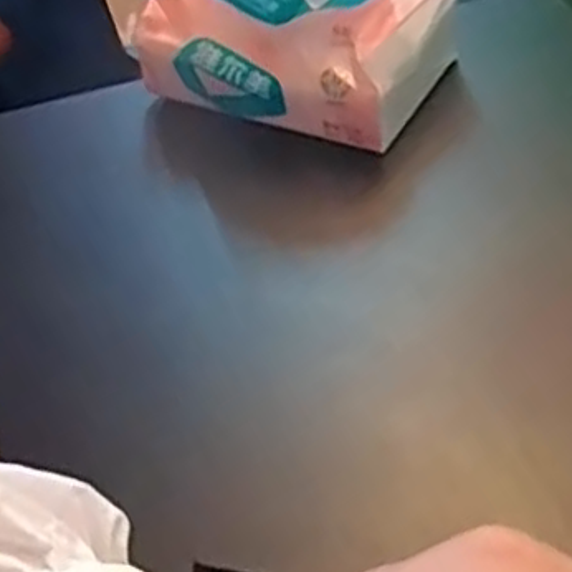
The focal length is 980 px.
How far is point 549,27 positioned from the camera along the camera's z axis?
0.52 m

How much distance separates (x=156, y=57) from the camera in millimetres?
480

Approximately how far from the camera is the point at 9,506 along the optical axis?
0.27 m

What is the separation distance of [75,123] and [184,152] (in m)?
0.06

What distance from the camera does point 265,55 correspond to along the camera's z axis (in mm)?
451

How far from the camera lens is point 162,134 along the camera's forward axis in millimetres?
489

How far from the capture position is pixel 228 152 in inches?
18.70

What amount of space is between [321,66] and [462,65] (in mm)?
95

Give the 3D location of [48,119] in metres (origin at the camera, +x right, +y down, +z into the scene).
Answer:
(-0.120, -0.085, 0.504)

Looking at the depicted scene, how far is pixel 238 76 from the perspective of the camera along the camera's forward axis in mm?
459

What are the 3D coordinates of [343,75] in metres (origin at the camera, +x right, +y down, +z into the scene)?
(0.026, -0.095, 0.435)

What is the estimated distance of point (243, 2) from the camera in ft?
1.52

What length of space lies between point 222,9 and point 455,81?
0.401 ft

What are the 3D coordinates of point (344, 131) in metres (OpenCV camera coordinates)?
(0.027, -0.072, 0.450)

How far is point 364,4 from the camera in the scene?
17.51 inches
